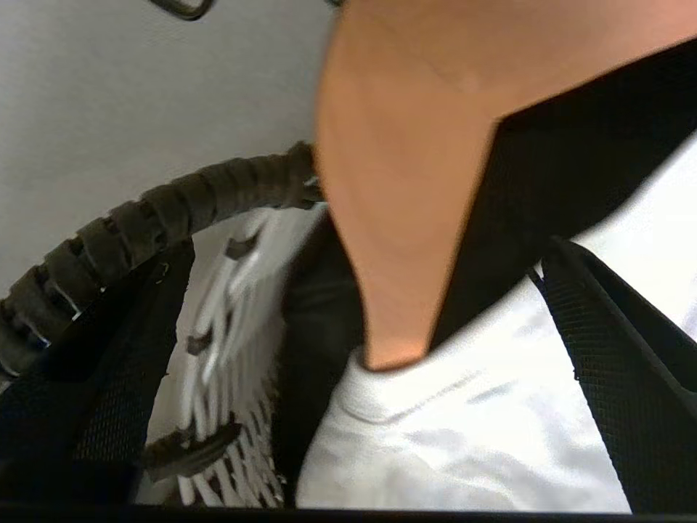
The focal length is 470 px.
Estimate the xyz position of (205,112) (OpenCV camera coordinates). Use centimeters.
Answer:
(-13.8, -14.4, 45.1)

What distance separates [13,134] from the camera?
17.53 inches

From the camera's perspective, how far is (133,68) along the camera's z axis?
432mm

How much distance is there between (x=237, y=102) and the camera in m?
0.449

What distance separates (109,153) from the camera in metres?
0.460

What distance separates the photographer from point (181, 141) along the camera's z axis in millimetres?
461

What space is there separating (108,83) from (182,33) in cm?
8.6

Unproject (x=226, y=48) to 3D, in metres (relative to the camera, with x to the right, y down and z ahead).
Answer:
(-0.112, -0.195, 0.429)

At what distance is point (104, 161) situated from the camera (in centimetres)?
46.3

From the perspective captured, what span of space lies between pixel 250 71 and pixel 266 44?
2.8cm

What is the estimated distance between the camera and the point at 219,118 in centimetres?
45.4

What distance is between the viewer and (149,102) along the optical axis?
44.4 cm

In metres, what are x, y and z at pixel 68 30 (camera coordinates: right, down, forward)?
(-0.252, -0.208, 0.416)

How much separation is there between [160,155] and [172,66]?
3.36 inches

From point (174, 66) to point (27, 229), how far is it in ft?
0.774

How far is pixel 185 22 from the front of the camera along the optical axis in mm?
418

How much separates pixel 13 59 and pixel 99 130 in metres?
0.092

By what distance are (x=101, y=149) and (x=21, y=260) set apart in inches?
6.29
